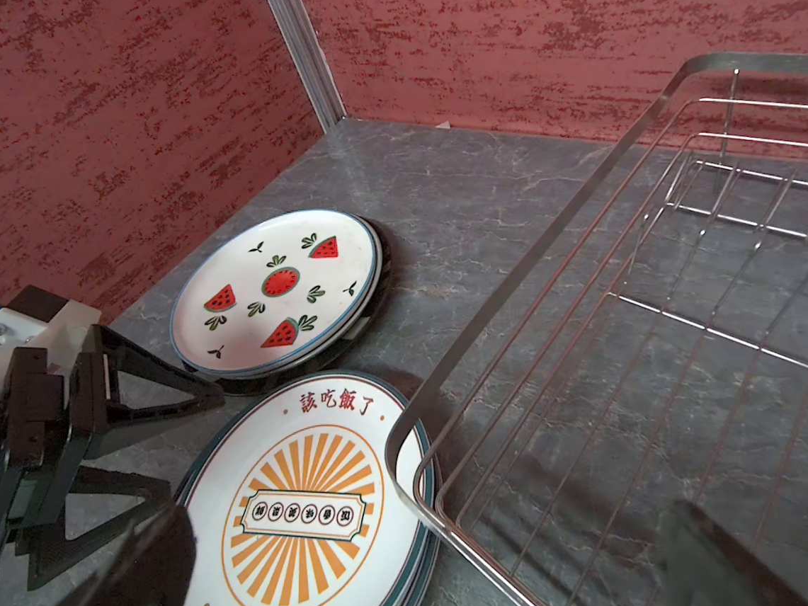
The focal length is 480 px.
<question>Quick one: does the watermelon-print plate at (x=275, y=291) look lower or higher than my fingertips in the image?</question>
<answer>higher</answer>
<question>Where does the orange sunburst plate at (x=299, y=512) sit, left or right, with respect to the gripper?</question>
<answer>left</answer>
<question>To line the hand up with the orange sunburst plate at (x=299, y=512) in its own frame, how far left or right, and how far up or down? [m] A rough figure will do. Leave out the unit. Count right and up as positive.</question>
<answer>(-0.08, -0.20)</answer>
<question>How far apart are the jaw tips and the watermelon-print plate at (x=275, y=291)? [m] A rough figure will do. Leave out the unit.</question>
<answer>0.41</answer>
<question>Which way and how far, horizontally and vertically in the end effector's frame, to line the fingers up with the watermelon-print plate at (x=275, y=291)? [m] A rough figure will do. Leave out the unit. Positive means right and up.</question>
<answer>(-0.14, -0.15)</answer>
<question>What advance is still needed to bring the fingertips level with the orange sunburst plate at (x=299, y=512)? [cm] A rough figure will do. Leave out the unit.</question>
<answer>16</answer>
